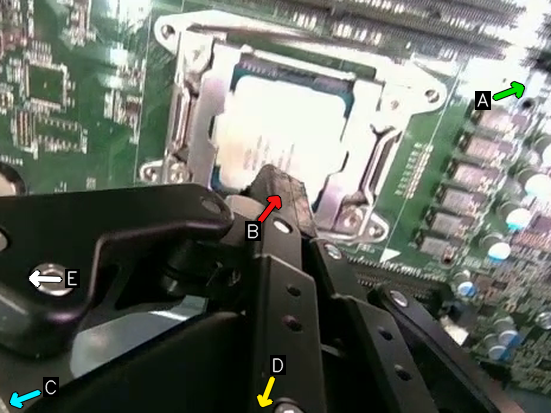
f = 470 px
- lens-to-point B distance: 14.8 cm.
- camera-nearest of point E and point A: Point E.
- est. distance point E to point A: 16.3 cm.
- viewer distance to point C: 6.2 cm.
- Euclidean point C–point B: 9.8 cm.
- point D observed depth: 6.4 cm.
